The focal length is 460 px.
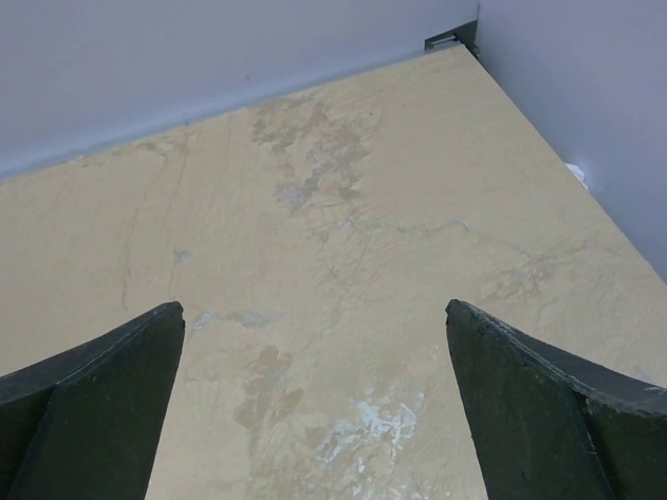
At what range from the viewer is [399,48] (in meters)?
0.530

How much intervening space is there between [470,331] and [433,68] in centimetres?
43.2

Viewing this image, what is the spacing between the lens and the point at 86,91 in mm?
472

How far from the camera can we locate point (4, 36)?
1.369ft

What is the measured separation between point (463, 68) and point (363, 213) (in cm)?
21.8

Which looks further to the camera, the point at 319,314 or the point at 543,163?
the point at 543,163

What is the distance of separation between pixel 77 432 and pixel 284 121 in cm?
42.8

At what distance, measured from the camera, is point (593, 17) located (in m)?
0.349

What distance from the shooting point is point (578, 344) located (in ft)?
0.998

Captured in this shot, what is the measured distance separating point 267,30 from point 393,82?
14.3 cm

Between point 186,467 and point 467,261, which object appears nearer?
point 186,467

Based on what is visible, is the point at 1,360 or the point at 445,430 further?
the point at 1,360

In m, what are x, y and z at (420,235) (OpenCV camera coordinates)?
(0.069, -0.012, 0.370)

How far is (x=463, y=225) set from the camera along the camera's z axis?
0.371 metres

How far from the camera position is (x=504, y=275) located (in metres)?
0.340

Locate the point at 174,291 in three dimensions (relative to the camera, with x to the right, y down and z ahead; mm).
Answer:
(-130, 34, 369)

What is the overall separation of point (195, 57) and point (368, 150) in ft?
0.704

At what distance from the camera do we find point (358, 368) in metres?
0.312

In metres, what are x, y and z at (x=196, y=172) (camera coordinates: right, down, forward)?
(-0.136, -0.076, 0.448)

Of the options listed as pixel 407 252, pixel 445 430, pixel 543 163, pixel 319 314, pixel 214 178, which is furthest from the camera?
pixel 214 178

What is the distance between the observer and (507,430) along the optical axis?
0.101 m

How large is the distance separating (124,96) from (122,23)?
0.076 meters

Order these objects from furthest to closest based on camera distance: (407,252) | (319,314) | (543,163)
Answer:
(543,163), (407,252), (319,314)
